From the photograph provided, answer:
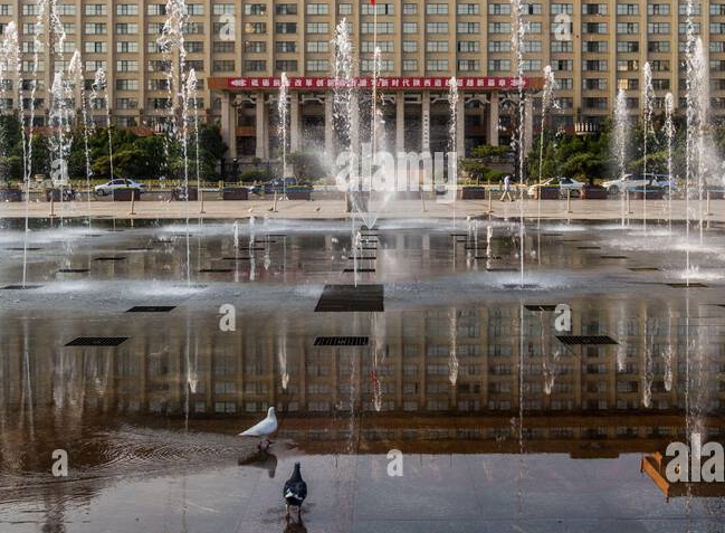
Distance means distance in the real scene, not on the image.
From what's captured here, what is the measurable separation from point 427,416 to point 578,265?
37.4ft

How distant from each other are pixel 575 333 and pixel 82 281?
8.59 m

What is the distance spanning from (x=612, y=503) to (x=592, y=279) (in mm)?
10652

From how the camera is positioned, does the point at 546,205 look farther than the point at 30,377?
Yes

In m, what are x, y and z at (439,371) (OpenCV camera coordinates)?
(0.67, 0.91, 8.55)

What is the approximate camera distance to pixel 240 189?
52.7m

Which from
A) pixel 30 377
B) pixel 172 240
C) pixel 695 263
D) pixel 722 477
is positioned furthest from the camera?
pixel 172 240

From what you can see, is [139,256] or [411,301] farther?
[139,256]

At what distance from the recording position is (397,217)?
36838 millimetres

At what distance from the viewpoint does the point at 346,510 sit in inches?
202

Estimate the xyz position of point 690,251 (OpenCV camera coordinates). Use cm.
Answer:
(701, -31, 2071)

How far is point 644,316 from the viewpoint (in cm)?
1157

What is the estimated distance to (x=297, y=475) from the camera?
16.7ft

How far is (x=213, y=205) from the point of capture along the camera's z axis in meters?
46.8

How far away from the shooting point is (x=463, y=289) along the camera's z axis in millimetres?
14328

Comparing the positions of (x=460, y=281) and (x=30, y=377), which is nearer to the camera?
(x=30, y=377)

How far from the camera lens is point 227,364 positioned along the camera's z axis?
891cm

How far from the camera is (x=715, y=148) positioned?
7324 cm

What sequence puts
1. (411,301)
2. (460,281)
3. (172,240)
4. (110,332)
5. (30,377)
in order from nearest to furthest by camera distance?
(30,377), (110,332), (411,301), (460,281), (172,240)

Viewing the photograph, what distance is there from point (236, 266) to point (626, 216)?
22177 millimetres

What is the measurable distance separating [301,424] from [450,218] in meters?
28.8

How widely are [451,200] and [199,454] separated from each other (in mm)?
45703

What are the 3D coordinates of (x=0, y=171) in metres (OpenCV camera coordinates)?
(-24.76, -6.54, 67.94)
